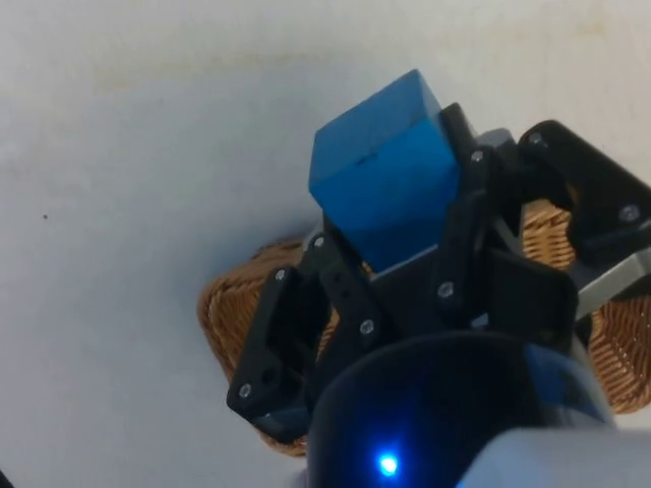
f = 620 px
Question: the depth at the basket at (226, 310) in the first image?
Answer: 40.4 cm

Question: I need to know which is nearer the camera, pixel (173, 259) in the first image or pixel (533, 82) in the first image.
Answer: pixel (533, 82) in the first image

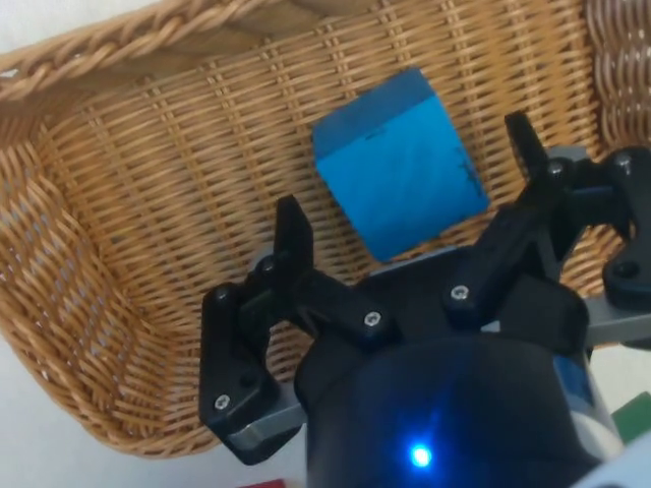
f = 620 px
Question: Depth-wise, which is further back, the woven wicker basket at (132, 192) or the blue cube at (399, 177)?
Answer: the woven wicker basket

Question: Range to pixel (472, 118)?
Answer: 27.2 cm

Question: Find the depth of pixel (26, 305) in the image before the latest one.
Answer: 47.1 cm

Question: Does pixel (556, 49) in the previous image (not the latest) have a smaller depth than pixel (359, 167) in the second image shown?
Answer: no

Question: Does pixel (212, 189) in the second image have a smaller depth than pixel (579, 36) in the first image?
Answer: yes

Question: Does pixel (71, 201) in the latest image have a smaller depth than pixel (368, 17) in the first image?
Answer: yes

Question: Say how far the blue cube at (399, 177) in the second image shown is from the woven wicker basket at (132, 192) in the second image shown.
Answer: 12.8 cm

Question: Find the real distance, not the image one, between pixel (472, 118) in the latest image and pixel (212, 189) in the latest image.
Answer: 12.0 cm

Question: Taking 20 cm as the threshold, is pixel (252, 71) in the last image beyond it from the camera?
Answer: yes

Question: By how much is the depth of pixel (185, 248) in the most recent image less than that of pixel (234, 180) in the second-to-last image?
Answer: 11.3 cm

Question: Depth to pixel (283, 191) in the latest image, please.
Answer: 28.4 cm

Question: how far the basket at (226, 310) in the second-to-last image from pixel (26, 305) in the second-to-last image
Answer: 17.4 cm

